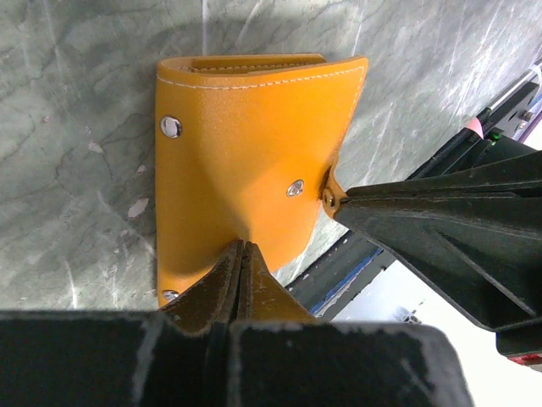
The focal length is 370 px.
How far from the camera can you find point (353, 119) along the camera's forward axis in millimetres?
188

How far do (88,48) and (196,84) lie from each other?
1.06 inches

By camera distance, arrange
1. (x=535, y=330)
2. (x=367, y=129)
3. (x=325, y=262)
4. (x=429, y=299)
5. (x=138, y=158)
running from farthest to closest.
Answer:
(x=429, y=299) > (x=325, y=262) > (x=367, y=129) > (x=535, y=330) > (x=138, y=158)

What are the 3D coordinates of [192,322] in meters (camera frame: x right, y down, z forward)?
(-0.015, 0.023, 0.071)

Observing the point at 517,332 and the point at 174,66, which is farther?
the point at 517,332

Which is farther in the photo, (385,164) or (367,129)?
(385,164)

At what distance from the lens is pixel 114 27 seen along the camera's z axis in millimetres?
89

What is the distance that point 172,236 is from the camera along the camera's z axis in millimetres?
128

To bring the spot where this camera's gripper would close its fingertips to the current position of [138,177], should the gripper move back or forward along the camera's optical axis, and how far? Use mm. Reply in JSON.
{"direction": "back", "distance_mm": 31}

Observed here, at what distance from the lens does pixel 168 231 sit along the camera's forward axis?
5.03 inches

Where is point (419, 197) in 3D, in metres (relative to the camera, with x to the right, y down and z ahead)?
(0.056, -0.002, 0.138)

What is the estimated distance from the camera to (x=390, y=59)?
0.593 ft

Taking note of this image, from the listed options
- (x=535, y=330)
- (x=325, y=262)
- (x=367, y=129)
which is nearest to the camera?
(x=535, y=330)

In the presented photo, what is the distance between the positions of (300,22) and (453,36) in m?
0.13

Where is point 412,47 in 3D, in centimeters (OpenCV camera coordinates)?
(7.2, -8.0, 18.8)

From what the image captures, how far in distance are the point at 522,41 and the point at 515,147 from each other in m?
0.09

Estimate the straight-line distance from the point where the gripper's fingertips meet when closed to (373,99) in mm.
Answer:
105

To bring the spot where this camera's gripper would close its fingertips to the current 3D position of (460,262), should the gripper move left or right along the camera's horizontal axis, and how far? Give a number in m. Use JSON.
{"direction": "right", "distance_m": 0.087}

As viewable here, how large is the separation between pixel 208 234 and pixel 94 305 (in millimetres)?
54

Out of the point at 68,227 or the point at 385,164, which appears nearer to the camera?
the point at 68,227

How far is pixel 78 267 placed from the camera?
0.12 m

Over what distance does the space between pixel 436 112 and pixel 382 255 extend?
0.14m

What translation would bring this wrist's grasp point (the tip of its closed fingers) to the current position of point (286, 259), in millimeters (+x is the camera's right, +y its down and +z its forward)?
(18, 9, 35)

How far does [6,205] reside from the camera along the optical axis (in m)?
0.09

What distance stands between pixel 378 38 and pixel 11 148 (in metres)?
0.15

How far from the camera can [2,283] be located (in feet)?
0.35

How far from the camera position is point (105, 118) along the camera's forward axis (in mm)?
100
